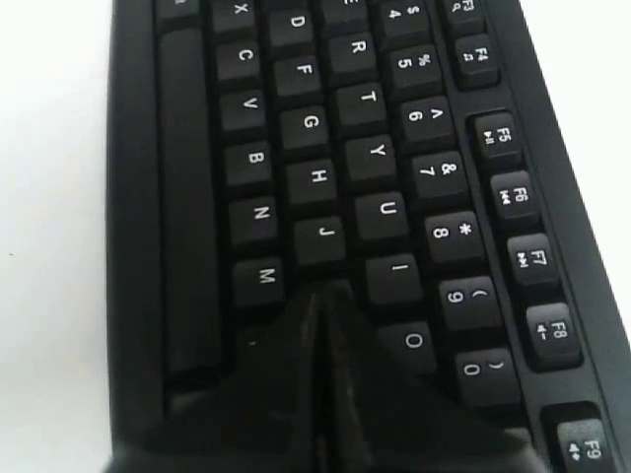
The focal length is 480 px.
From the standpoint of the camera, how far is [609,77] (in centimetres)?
16.7

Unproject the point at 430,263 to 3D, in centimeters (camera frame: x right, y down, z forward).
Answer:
(3.2, 1.3, 13.6)

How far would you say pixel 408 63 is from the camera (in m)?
0.155

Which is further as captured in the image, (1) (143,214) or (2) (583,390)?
(1) (143,214)

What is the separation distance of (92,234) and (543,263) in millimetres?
143

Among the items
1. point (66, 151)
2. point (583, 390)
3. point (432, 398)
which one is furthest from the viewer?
point (66, 151)

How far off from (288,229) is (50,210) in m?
0.090

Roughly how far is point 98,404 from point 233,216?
0.072 meters

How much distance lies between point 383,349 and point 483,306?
0.176 ft

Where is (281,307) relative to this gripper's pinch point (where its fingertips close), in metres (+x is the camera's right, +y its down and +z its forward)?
(-0.011, -0.008, 0.016)

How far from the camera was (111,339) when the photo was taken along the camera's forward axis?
0.146m

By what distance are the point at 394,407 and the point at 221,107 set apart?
4.65 inches

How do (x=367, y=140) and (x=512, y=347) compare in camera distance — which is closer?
(x=512, y=347)

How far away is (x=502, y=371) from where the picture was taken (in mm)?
126

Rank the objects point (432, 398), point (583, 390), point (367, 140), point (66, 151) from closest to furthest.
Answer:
point (432, 398) → point (583, 390) → point (367, 140) → point (66, 151)

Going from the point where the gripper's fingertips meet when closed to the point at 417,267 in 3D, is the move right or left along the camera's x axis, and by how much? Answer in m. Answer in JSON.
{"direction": "right", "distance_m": 0.027}

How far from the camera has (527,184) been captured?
0.457 feet

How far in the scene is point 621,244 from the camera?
0.495 ft

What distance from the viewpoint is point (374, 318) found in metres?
0.134

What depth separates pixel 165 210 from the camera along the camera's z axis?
0.497ft

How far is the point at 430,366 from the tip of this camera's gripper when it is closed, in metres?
0.030

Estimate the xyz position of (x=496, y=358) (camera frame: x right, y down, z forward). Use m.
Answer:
(0.047, 0.036, 0.127)

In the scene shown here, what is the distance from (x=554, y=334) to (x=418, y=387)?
70mm

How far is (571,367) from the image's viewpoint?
0.409ft

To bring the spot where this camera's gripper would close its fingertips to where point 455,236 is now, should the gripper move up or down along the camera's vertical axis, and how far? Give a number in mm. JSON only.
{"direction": "up", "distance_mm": 28}

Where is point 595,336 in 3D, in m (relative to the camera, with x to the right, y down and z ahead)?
(0.073, 0.031, 0.128)

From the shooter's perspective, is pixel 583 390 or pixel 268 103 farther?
pixel 268 103
